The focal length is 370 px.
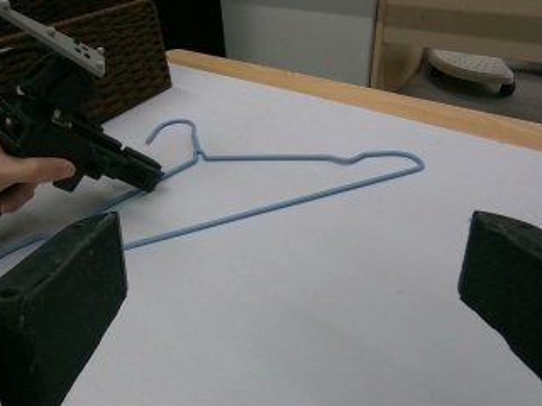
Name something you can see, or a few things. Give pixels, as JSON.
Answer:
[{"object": "hanger", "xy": [282, 158]}]

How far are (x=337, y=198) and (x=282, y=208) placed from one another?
0.163 ft

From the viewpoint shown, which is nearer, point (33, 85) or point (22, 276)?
point (22, 276)

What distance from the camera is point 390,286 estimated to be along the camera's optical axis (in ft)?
0.83

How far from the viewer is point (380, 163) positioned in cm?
35.8

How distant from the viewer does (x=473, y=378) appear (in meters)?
0.20

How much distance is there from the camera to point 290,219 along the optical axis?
309 mm

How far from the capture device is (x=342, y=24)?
1.44 metres

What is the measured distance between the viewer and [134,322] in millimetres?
244

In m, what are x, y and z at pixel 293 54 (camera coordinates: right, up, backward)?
(0.100, 0.658, -1.636)

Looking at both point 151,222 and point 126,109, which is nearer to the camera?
point 151,222

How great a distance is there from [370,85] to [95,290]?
1600 mm

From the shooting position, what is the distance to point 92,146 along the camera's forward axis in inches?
11.57

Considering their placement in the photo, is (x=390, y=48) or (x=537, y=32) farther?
(x=390, y=48)

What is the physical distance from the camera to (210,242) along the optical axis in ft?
0.96

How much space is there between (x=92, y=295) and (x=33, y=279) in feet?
0.05

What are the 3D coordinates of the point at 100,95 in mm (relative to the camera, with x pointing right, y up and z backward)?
(-209, 132, -443)

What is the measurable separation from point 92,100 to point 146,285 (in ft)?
0.92
